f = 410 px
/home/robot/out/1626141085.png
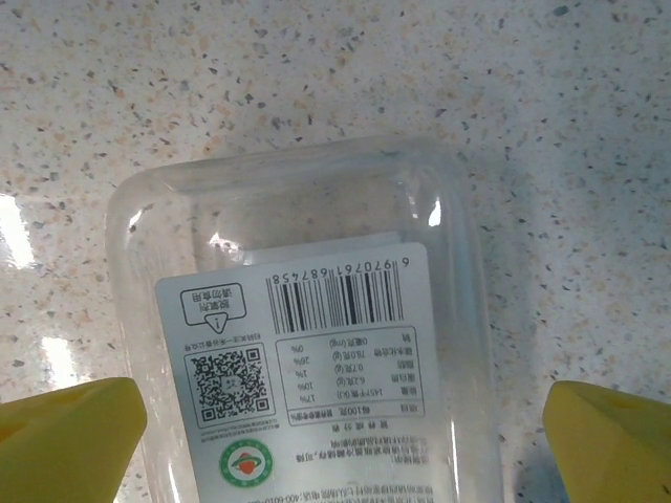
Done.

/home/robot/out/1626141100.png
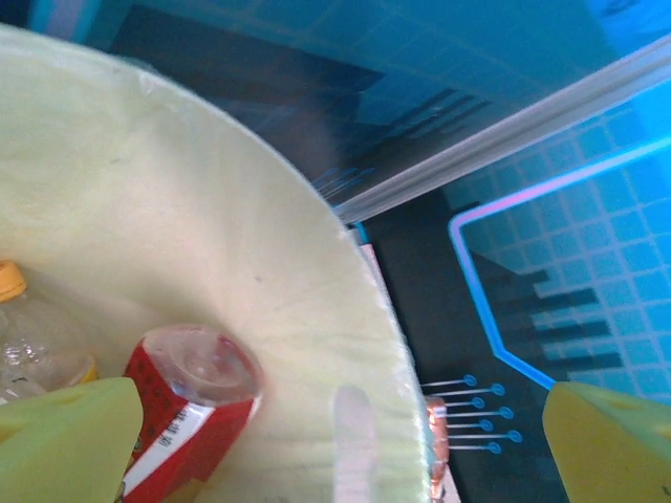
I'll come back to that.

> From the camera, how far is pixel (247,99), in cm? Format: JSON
{"answer_cm": 25}
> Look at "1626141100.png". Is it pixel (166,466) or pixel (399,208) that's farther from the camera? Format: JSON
{"answer": "pixel (399,208)"}
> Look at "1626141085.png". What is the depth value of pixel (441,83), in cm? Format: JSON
{"answer_cm": 14}
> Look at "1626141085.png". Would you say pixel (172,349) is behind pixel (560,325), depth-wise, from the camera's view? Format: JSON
{"answer": false}
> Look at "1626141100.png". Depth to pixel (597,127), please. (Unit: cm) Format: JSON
{"answer_cm": 48}
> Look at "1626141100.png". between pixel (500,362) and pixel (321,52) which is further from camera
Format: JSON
{"answer": "pixel (500,362)"}
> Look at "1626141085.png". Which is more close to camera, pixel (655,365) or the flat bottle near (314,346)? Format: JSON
{"answer": "flat bottle near (314,346)"}
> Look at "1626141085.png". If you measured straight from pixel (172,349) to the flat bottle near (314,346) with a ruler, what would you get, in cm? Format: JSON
{"answer_cm": 3}
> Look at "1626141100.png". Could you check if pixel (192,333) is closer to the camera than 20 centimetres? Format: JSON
{"answer": false}
